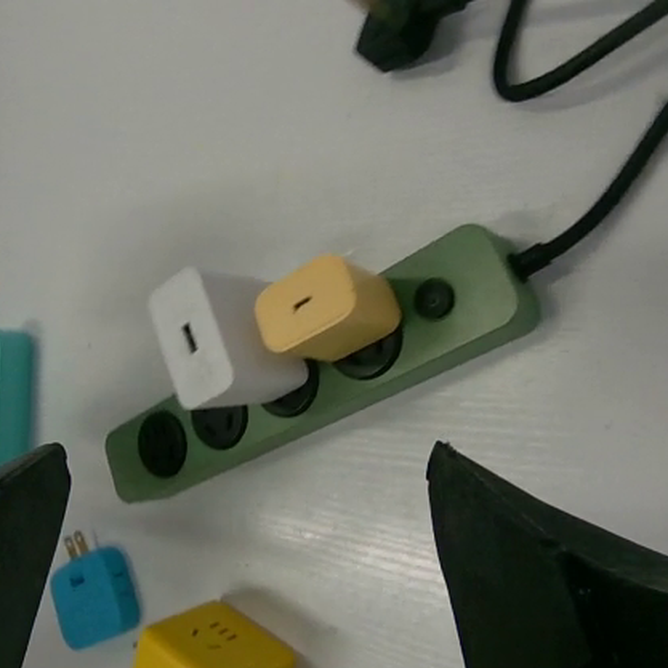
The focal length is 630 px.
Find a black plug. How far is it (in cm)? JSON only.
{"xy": [399, 31], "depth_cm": 26.6}
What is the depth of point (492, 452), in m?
0.269
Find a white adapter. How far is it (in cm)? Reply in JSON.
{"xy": [220, 364], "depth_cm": 24.6}
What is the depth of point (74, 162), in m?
0.445
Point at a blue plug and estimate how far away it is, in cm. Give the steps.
Pixel: (92, 588)
Edges: (81, 554), (106, 640)
Size in pixels = √((106 − 81)² + (640 − 554)²) = 90 px
Actual size ≈ 5.6 cm
Distance from the camera = focal length × actual size ÷ size in pixels = 630 × 5.6 ÷ 90 = 39.2 cm
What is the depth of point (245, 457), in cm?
33.0
